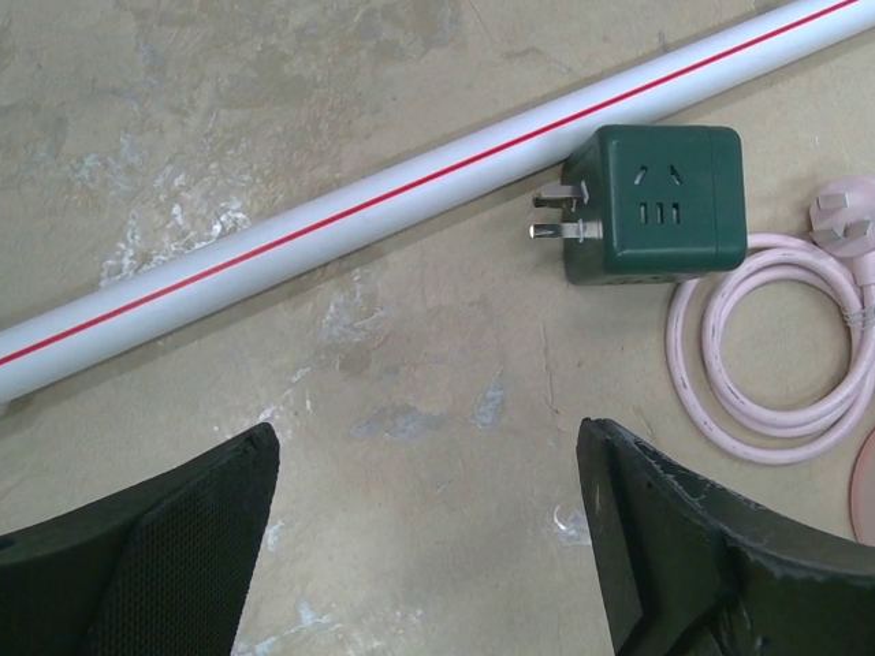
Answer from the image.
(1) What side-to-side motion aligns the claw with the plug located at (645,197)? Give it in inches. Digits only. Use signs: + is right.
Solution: 2.9
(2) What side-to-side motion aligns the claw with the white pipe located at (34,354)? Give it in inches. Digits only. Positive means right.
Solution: -6.0
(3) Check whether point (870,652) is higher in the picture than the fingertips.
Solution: no
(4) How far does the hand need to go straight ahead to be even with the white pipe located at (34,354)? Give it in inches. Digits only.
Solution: 2.2
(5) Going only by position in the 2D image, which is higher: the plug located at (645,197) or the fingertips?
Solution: the plug located at (645,197)
